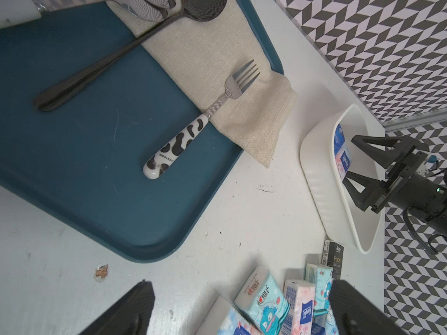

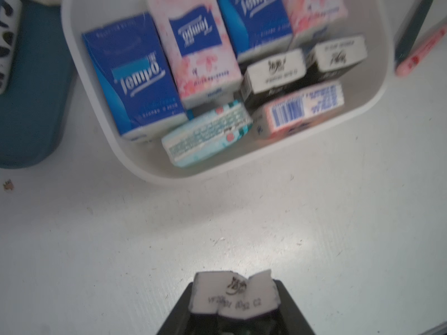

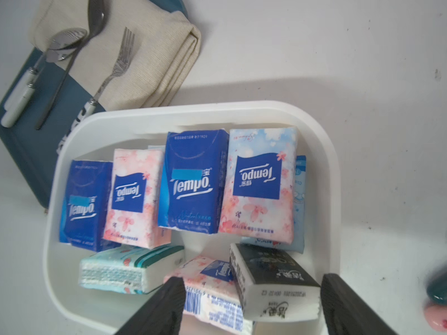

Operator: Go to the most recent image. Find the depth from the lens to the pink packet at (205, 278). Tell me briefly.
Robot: The camera is 0.143 meters from the pink packet at (205, 278).
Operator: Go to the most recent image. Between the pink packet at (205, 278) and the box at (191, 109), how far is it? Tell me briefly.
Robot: It comes to 0.122 meters.
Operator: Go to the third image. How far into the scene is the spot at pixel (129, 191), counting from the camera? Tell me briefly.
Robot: Depth: 0.166 meters.
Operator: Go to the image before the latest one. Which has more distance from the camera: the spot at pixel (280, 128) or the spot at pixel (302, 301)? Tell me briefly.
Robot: The spot at pixel (302, 301) is farther.
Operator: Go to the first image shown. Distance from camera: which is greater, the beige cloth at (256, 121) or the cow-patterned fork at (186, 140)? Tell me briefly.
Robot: The beige cloth is further away.
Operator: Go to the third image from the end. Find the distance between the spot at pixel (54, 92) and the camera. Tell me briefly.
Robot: 0.142 meters, roughly.
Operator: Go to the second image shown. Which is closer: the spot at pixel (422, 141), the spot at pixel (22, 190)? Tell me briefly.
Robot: Looks like the spot at pixel (22, 190).
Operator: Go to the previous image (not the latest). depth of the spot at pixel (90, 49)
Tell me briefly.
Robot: 0.153 meters or so.
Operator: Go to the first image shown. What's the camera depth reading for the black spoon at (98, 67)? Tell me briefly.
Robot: Looks like 0.159 meters.
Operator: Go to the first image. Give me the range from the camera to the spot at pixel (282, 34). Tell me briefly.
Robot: It's roughly 0.330 meters from the lens.
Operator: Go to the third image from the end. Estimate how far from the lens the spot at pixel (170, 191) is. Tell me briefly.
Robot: About 0.190 meters from the camera.
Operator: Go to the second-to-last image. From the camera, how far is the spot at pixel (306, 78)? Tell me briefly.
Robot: The depth is 0.177 meters.
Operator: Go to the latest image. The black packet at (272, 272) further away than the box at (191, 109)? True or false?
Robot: false
